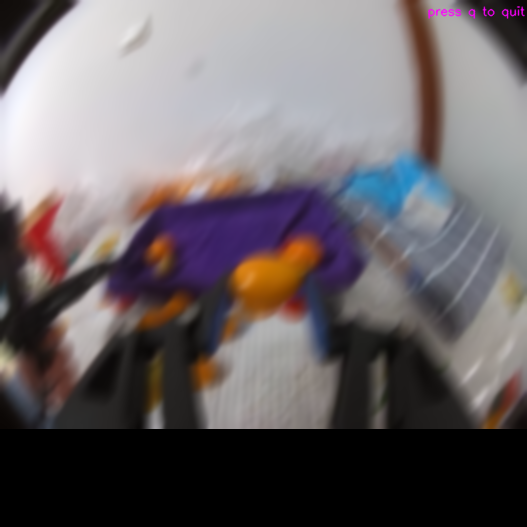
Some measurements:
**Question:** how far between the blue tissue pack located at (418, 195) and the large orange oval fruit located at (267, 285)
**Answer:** 26.3 cm

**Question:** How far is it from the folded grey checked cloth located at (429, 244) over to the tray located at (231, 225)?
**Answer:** 31.8 cm

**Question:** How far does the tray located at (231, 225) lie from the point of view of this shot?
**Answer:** 35.0 cm

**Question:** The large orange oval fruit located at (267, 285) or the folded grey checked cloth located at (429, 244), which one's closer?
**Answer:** the large orange oval fruit

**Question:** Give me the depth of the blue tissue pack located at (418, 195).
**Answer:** 23.0 cm

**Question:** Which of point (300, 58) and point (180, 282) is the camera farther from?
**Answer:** point (300, 58)

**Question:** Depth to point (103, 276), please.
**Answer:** 16.2 cm

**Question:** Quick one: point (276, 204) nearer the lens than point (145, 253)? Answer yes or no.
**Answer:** no

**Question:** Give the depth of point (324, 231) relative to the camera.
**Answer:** 27.2 cm

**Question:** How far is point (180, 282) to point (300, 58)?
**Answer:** 53.1 cm

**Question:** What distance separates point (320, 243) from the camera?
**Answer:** 26.9 cm

